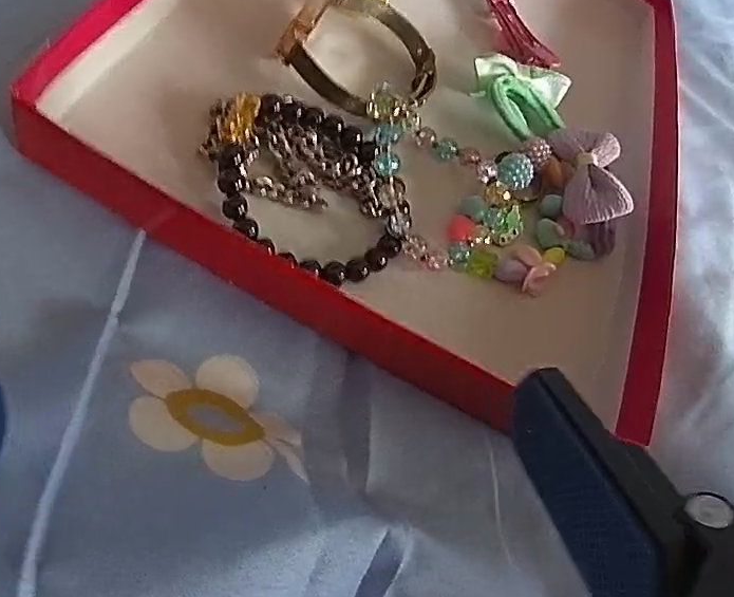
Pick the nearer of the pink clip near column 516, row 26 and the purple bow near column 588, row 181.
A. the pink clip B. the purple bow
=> B
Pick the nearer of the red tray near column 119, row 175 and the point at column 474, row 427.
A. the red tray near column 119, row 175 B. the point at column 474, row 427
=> A
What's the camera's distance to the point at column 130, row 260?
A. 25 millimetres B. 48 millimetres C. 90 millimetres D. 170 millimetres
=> D
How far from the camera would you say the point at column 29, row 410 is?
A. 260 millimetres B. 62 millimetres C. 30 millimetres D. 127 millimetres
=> D
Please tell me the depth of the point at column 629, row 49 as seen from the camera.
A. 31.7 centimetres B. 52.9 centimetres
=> A
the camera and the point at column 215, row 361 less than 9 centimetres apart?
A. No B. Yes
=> A
